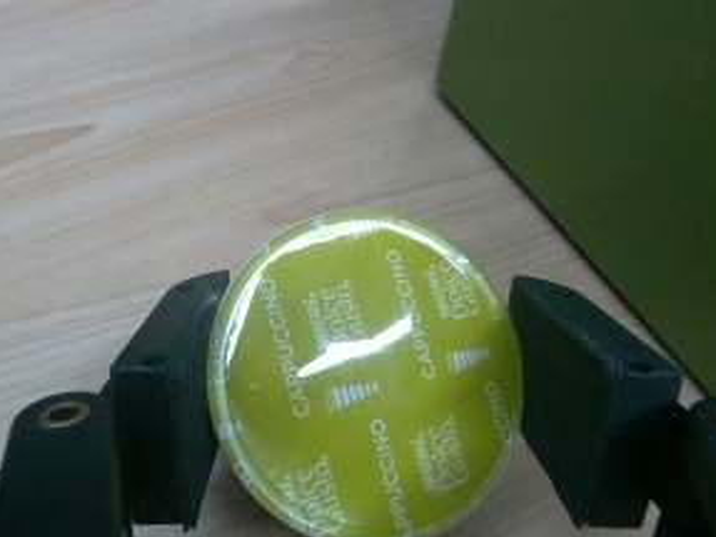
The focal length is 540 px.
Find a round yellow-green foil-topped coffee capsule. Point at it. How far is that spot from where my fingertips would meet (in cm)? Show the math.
Where the fingertips would meet: at (365, 336), depth ≈ 11.4 cm
Round yellow-green foil-topped coffee capsule: at (365, 358), depth ≈ 8.7 cm
Forward = object depth - fingertip depth = 8.7 - 11.4 = -2.7 cm
Right of the fingertips ≈ -0.2 cm
Down from the fingertips ≈ 0.2 cm
Straight-line distance = sqrt(forward^2 + right^2 + down^2) = sqrt((-2.7)^2 + (-0.2)^2 + 0.2^2) = 2.7 cm
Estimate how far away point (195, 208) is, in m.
0.15
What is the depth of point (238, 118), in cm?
16.6
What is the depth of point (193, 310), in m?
0.09
